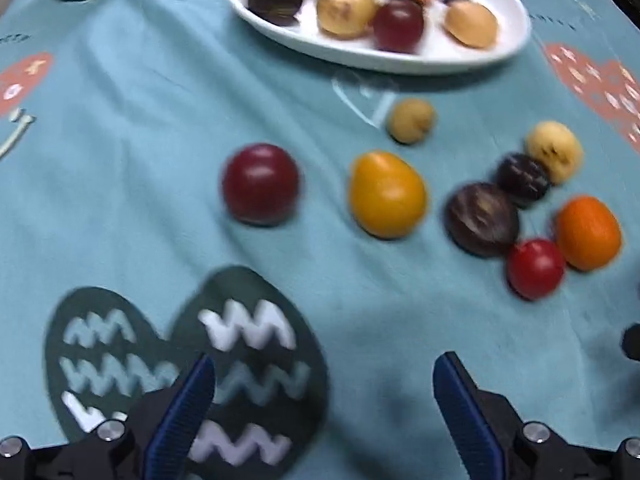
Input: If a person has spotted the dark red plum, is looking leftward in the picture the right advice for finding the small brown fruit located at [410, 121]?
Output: no
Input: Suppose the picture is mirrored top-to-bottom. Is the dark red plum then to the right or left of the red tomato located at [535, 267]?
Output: left
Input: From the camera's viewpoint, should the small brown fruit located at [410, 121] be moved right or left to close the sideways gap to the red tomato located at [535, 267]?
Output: right
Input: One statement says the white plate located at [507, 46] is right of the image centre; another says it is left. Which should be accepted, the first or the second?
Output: the first
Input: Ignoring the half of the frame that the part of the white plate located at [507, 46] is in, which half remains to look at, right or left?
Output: left
